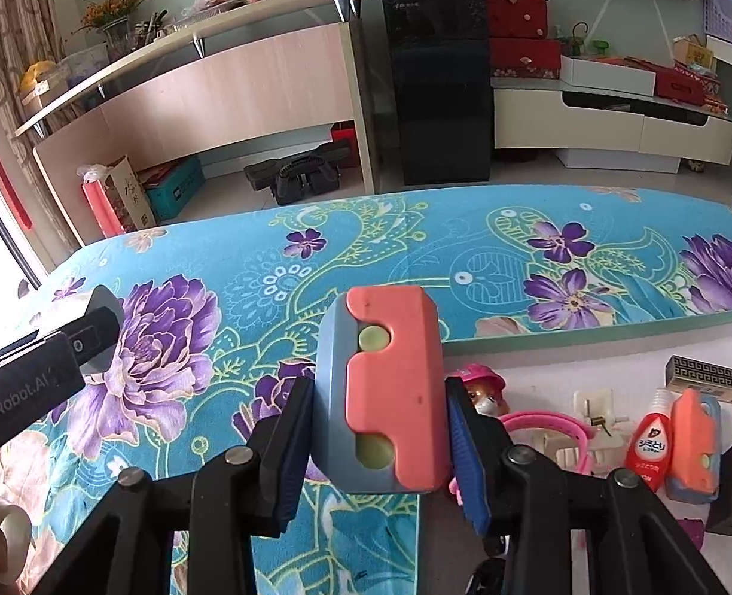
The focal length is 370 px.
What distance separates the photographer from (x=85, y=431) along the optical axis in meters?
0.23

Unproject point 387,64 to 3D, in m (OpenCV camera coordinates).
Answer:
(0.079, -0.897, 1.211)

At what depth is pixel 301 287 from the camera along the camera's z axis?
0.32m

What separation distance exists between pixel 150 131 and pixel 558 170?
1759 mm

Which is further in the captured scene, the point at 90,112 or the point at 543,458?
the point at 90,112

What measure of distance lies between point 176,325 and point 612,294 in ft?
1.29

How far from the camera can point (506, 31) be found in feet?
3.40

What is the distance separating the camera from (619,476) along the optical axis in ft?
0.20

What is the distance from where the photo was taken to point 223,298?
0.33m

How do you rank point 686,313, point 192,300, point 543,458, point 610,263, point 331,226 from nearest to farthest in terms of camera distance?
point 543,458, point 686,313, point 610,263, point 192,300, point 331,226

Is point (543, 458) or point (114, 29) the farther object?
point (114, 29)

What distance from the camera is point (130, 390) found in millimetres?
266

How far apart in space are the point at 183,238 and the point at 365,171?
677 millimetres

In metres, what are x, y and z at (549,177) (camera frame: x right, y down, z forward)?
(0.705, -0.462, 1.233)

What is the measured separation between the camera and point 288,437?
0.287 feet

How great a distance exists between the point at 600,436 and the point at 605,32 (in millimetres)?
1806

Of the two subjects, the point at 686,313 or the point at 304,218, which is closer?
the point at 686,313

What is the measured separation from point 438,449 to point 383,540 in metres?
0.11

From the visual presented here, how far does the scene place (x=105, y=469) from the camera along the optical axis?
0.21m

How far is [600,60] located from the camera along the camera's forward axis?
0.98 m

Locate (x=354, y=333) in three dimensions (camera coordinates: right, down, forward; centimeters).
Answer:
(-0.4, 1.2, 12.0)

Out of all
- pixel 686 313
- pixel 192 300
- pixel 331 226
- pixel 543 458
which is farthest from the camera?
pixel 331 226

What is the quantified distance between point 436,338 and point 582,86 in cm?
143.5
